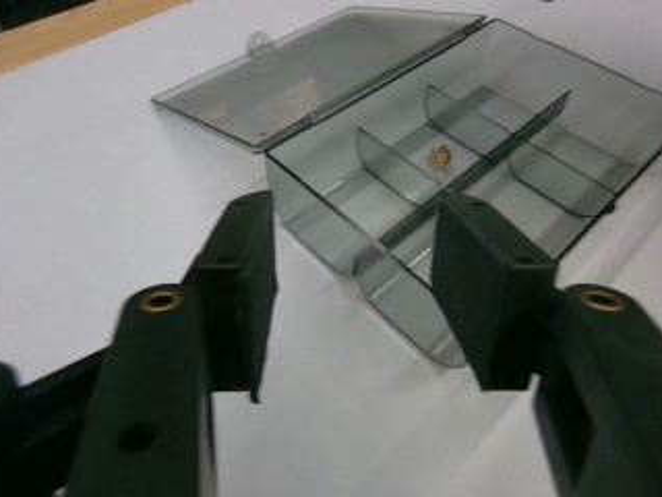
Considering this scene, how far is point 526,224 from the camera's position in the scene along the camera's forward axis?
238 mm

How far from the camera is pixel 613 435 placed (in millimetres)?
57

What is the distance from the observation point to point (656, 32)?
36.0 centimetres

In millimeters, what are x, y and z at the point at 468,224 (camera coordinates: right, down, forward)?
(29, -5, 97)

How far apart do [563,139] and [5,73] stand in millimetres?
379

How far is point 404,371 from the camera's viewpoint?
19.1 centimetres

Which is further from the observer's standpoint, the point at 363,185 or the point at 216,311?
the point at 363,185

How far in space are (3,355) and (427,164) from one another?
232 mm

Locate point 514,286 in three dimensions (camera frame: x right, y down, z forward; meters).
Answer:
(0.033, 0.007, 0.081)

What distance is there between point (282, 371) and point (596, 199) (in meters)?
0.192

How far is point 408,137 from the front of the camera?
27.6 cm

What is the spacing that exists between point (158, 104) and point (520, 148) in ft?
0.735

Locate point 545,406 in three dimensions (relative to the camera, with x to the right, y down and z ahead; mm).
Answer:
(39, 29, 83)

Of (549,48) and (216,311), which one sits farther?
(549,48)

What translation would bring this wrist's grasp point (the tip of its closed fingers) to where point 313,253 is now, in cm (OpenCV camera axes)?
(-1.2, 0.7, 11.8)

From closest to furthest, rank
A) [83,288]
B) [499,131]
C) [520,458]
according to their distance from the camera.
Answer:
[520,458] → [83,288] → [499,131]

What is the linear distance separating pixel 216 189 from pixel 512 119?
19.2 centimetres

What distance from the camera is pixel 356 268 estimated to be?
0.198 m

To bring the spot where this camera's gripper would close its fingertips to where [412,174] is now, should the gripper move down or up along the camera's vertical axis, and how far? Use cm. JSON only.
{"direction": "up", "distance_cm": 3.3}

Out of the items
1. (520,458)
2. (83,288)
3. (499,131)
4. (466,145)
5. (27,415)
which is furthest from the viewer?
(466,145)

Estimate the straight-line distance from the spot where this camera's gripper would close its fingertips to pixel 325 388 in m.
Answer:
0.100

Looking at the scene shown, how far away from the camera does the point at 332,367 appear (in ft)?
0.628

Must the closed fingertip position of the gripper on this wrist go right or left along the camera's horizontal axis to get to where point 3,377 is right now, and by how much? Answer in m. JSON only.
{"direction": "left", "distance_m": 0.049}

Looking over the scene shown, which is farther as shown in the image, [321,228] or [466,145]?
[466,145]

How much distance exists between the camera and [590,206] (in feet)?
0.800

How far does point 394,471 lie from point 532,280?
0.387 feet

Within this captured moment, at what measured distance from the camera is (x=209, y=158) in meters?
0.265
